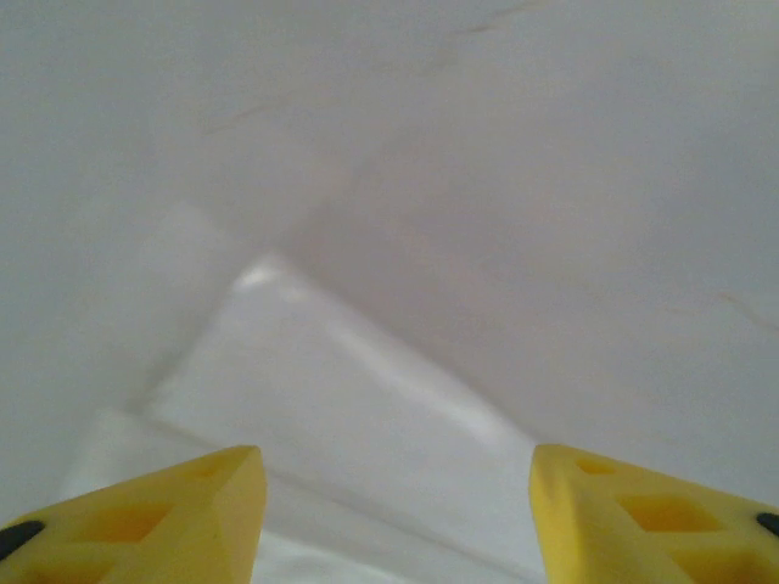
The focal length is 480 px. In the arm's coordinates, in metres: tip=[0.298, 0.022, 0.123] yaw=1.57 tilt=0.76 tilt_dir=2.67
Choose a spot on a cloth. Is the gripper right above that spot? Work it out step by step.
Cloth: pixel (341, 413)
Spot straight below the gripper: (295, 433)
Gap right in the image ≈ 0.018 m
Gap up in the image ≈ 0.008 m
Image right, in the arm's axes = (cos(yaw), sin(yaw)) = (cos(1.57), sin(1.57)) = (0.001, 1.000)
Image up, in the arm's axes = (-sin(yaw), cos(yaw)) = (-1.000, 0.001)
Move = gap right · image right + gap up · image up = 0.018 · (0.001, 1.000) + 0.008 · (-1.000, 0.001) = (-0.008, 0.018) m
Goal = tip + move = (0.298, 0.022) + (-0.008, 0.018) = (0.290, 0.040) m
Distance to move = √((-0.008)² + 0.018²) = 0.01970 m
Lined up (within 0.02 m)? 0.01970 < 0.02, so yes
